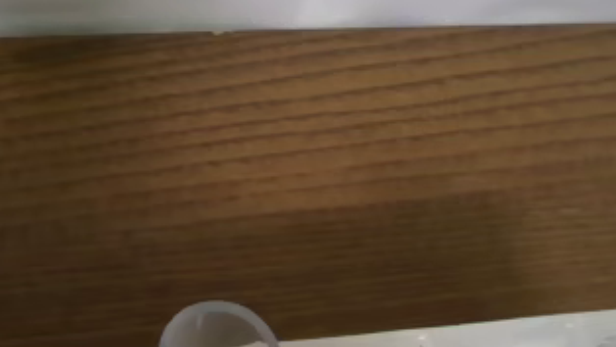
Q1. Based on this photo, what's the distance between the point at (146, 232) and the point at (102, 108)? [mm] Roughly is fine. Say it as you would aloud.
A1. fifty-four millimetres

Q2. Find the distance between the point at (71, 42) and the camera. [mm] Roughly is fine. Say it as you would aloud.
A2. two hundred fifty millimetres

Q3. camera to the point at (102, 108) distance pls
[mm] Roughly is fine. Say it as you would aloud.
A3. two hundred thirty-nine millimetres

